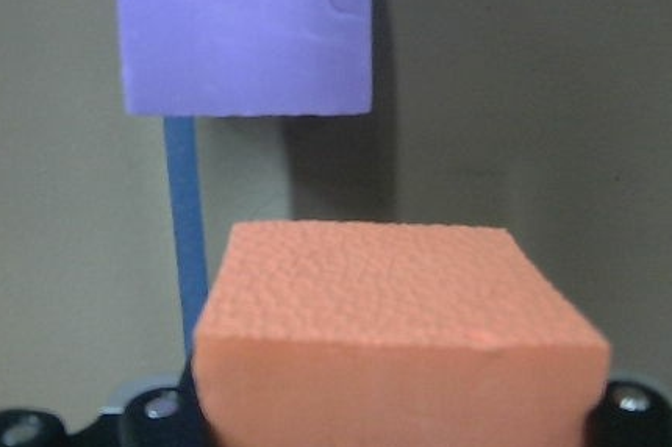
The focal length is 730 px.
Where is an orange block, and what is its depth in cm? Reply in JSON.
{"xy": [397, 375], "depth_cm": 10.5}
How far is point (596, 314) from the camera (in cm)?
23.7
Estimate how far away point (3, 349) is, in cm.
25.6
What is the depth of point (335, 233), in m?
0.147
